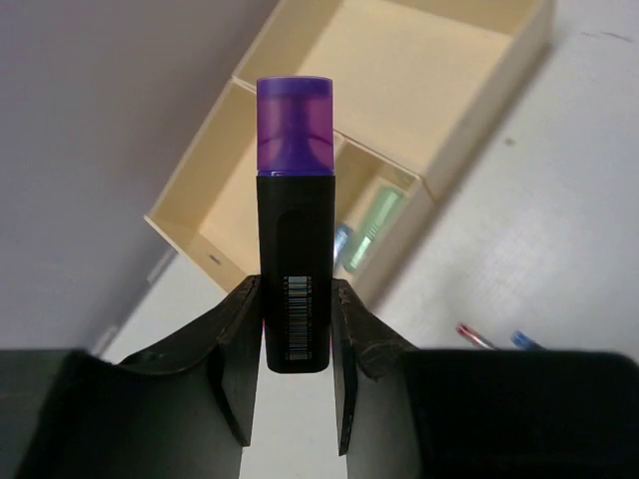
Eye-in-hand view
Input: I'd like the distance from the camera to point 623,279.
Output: approx. 10.8in
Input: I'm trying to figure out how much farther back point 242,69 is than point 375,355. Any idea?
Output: approx. 12.2in
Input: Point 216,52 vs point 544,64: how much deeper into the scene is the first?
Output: approx. 2.5in
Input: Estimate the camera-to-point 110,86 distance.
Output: approx. 13.3in
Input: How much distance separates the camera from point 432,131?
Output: approx. 14.1in
